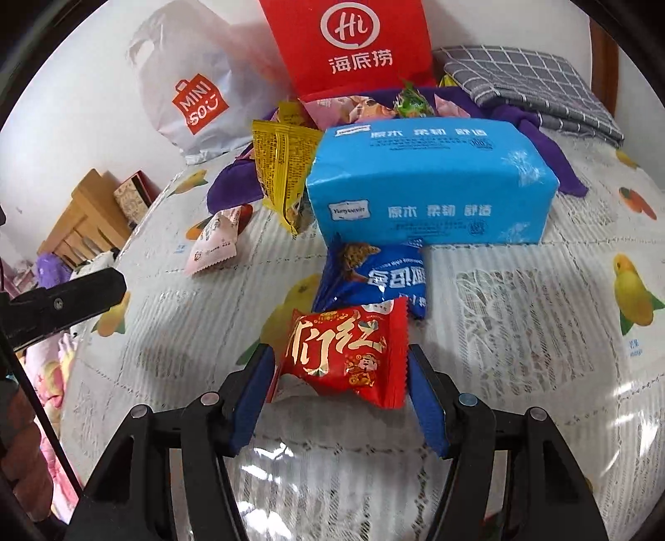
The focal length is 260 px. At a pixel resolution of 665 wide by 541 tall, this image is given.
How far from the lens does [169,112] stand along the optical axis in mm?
306

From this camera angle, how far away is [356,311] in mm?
120

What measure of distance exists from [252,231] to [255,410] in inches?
6.69

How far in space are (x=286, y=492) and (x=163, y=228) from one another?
0.33m

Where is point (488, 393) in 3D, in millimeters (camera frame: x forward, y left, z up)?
(99, -72, -53)

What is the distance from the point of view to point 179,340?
0.537 feet

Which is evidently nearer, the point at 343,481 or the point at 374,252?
the point at 343,481

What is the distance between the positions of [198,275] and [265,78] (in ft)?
1.12

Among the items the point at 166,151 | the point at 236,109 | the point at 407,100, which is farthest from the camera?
the point at 166,151

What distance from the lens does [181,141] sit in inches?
13.92

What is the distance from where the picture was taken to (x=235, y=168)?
0.747 feet

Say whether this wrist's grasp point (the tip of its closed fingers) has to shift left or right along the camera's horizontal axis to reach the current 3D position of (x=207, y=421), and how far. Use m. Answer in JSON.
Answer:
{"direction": "left", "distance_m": 0.040}

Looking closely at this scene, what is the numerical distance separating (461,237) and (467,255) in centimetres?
1.2

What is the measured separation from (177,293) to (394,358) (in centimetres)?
19.2

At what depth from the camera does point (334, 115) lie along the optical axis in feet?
0.60

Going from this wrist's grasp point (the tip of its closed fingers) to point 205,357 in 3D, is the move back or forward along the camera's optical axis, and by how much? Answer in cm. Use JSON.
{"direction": "forward", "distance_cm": 2.0}

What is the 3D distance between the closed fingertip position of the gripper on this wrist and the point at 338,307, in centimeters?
2.5

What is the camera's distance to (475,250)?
14.9cm

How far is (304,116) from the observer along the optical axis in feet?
0.64

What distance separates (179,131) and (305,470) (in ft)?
1.68

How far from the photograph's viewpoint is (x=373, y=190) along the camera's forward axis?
0.443 feet

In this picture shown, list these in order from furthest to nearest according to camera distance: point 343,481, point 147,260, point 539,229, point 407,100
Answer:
1. point 147,260
2. point 407,100
3. point 539,229
4. point 343,481

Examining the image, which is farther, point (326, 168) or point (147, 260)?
point (147, 260)

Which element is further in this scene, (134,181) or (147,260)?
(134,181)

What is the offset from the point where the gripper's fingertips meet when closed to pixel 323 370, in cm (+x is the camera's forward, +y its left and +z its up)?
(-2.6, 0.7, 0.0)

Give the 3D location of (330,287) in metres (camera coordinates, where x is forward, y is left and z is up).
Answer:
(0.146, 0.004, -0.003)

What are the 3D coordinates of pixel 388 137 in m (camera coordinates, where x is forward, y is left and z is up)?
(0.142, -0.033, 0.092)
